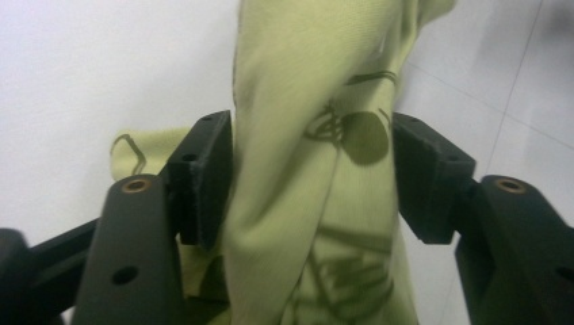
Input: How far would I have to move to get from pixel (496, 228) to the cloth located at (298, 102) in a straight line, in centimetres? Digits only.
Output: 5.4
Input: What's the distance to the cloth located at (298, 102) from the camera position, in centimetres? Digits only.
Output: 7.9
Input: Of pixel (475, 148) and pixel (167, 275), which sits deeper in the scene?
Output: pixel (475, 148)
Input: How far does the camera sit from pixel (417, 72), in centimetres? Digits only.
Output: 21.0
